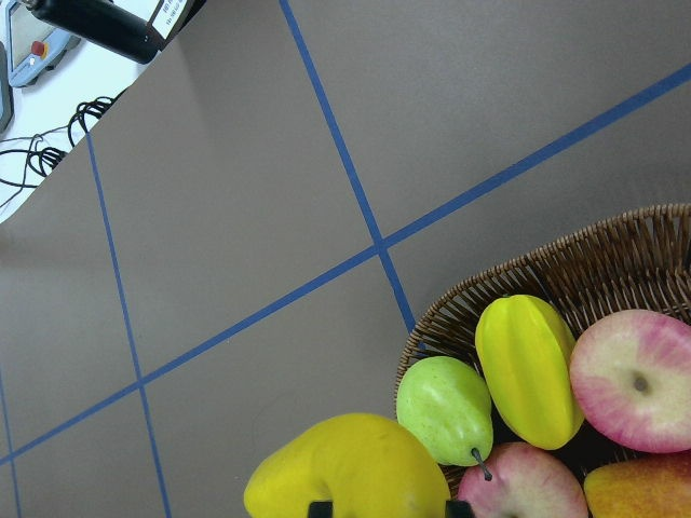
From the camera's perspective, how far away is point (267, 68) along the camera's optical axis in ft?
1.873

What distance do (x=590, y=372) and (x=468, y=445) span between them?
9.0 centimetres

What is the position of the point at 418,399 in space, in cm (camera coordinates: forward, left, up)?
(35.6, -5.2, -10.2)

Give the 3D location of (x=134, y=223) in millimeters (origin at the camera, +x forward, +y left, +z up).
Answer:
(694, 294, 46)

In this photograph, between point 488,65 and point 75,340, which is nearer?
point 488,65

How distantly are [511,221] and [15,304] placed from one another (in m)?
0.865

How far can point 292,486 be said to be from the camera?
211 millimetres

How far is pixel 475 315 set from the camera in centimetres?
39.5

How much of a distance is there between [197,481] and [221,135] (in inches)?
16.41

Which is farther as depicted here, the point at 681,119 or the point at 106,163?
the point at 106,163

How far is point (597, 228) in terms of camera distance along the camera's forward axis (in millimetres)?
328

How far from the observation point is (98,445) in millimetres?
709

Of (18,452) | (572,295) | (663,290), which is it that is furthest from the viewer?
(18,452)

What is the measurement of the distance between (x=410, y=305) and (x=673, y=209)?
217 mm

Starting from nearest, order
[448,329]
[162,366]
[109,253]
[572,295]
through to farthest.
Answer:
[572,295] < [448,329] < [162,366] < [109,253]

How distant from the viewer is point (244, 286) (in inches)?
22.37

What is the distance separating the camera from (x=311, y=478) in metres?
0.196

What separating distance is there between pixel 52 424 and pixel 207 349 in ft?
1.255

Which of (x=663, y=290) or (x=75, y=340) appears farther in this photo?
(x=75, y=340)

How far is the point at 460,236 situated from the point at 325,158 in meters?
0.171

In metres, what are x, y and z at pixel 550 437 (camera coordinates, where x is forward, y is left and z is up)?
(0.314, -0.129, -0.114)

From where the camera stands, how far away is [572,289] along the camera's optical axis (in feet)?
1.182

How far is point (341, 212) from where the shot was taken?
1.642 ft
